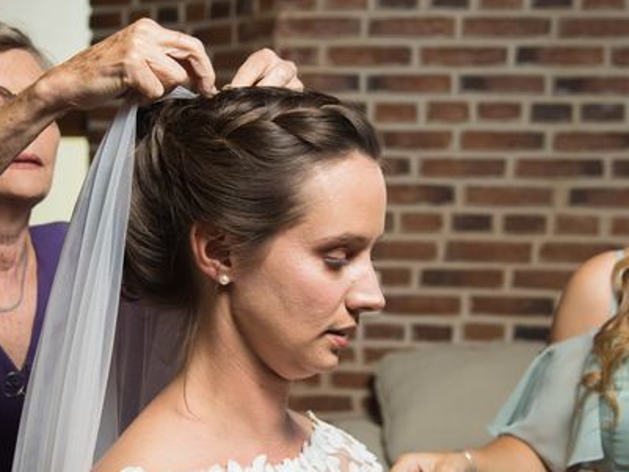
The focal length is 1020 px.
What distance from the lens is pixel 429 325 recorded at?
343cm

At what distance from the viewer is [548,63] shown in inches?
132

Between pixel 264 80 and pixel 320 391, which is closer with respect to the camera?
pixel 264 80

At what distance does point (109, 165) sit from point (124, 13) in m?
2.66

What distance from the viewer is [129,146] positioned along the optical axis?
1326 millimetres

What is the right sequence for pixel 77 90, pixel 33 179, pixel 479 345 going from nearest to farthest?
1. pixel 77 90
2. pixel 33 179
3. pixel 479 345

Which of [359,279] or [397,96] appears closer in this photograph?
[359,279]

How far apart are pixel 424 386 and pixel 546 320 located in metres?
0.55

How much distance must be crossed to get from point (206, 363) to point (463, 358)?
201cm

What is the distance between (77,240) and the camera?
1.34 m

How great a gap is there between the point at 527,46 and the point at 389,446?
4.42 ft

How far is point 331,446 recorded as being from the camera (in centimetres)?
154

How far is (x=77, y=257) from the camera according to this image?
1.34 m

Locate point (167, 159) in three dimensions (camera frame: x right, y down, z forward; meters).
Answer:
(-0.19, -0.10, 1.34)

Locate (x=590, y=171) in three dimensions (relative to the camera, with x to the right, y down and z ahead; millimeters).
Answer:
(891, -206, 3363)

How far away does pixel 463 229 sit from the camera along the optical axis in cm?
339

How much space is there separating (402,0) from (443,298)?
98 cm

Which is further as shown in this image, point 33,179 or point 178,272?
point 33,179

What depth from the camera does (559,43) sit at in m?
3.33

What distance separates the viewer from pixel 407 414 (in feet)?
10.1

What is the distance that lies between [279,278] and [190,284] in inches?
7.1

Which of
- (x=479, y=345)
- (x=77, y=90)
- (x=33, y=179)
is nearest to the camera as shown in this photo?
(x=77, y=90)

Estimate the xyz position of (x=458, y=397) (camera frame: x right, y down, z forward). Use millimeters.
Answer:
(435, 488, 3083)
